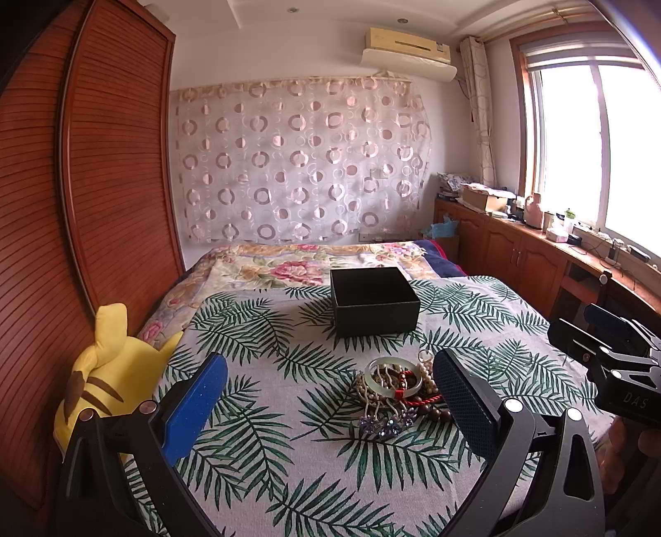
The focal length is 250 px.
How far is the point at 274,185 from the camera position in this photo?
201.3 centimetres

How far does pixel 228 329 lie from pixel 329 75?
2218 millimetres

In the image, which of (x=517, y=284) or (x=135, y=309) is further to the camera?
(x=517, y=284)

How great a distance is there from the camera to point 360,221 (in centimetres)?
224.7

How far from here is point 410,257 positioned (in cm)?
144.3

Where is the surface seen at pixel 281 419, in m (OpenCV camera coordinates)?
(-0.054, 0.154, 0.250)

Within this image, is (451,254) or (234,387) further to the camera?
(451,254)

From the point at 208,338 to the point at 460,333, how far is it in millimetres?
411

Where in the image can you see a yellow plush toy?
[109,371]

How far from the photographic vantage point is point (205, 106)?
1.60m

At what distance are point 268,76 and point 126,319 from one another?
7.025ft

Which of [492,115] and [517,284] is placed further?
[492,115]

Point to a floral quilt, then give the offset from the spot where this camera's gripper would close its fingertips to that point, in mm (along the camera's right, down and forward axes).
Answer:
(289, 258), offset (-227, -161, 1293)

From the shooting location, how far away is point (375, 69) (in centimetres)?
163.5

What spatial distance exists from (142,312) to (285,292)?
2.610 ft

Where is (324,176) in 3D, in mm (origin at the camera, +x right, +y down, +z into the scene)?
(-43, -890, 2037)

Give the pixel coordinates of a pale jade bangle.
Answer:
[397,361]

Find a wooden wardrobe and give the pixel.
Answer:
(103, 165)

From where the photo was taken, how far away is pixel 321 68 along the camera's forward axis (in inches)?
63.20

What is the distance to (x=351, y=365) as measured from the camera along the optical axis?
326mm

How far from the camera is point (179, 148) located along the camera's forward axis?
1.71 metres
